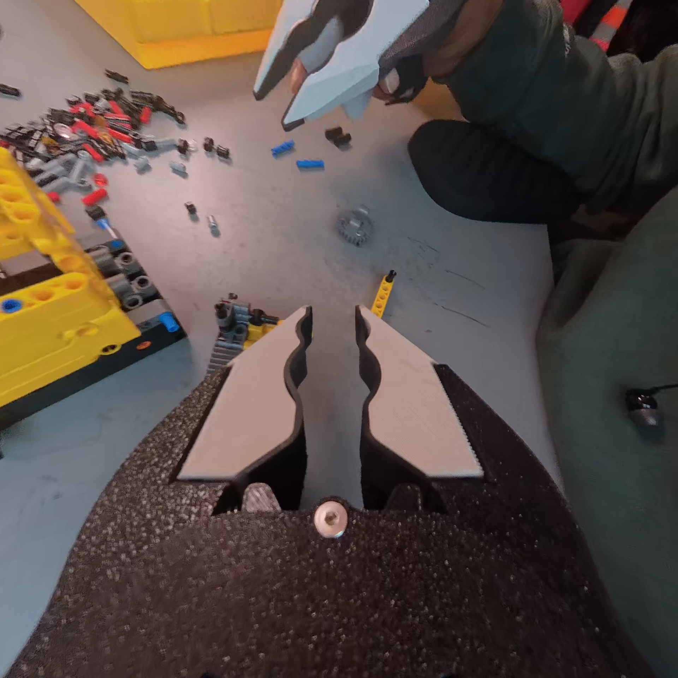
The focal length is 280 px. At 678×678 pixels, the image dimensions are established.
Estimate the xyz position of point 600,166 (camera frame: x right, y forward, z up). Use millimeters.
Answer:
(258, 280, 169)

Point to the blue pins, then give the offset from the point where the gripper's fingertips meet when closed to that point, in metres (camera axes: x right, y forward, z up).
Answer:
(311,164), offset (-0.024, 0.091, 0.135)

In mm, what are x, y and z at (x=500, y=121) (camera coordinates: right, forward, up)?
(152, 268, 205)

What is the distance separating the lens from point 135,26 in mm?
213

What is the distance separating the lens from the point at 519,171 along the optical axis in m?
0.285

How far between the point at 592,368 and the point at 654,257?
0.262ft

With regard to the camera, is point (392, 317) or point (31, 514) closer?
point (31, 514)

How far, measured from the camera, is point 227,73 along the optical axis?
27.4cm

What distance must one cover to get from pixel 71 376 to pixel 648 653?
30.2cm

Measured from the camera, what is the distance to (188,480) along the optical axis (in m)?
0.062

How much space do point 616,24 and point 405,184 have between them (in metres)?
2.396

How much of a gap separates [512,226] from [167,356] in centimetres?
31.5

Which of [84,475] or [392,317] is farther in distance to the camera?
[392,317]

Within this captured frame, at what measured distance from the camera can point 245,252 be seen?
19.7cm

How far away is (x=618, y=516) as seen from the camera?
0.508ft

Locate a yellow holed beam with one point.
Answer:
(381,297)

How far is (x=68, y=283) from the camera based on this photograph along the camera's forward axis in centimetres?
9.1

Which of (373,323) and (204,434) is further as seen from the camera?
(373,323)

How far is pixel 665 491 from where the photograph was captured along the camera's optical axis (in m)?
0.145

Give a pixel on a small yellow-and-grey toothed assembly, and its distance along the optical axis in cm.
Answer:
(238, 326), 16.5 cm
